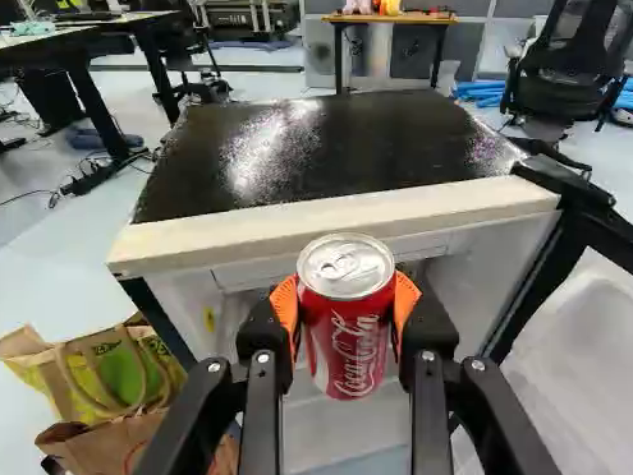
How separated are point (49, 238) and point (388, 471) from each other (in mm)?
1823

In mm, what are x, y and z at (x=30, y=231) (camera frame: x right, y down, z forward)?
(-1459, -31, 1659)

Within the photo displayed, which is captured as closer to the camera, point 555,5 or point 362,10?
point 555,5

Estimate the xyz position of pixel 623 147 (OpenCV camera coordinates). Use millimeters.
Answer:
(2253, -663, 1997)

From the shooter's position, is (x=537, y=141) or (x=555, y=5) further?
(x=537, y=141)

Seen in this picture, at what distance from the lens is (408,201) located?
299 mm

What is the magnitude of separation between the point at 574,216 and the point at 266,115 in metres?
0.438

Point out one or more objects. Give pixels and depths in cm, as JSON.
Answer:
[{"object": "open fridge", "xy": [339, 218], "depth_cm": 28.3}, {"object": "upright red can", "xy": [349, 342], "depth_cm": 17.7}]

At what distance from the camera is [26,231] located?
1661 mm

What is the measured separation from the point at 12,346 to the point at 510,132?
291.1 cm

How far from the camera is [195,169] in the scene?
371 mm

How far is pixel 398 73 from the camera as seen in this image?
2904 mm

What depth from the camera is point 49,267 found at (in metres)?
1.441

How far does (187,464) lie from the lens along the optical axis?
9.9 centimetres

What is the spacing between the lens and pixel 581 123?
7.630ft

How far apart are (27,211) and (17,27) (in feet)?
3.040

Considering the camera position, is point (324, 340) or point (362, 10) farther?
point (362, 10)

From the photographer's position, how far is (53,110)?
2.724 metres
